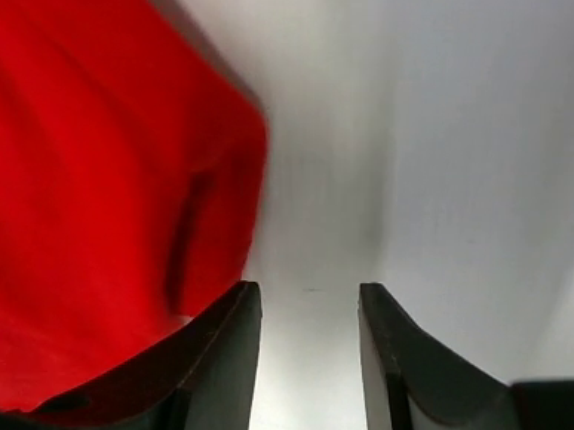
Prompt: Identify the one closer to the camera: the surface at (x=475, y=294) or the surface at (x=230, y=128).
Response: the surface at (x=230, y=128)

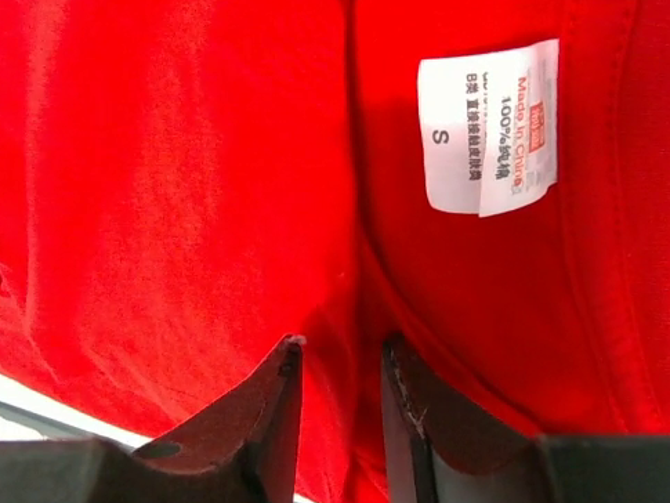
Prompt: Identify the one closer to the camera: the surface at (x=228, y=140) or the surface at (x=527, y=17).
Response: the surface at (x=527, y=17)

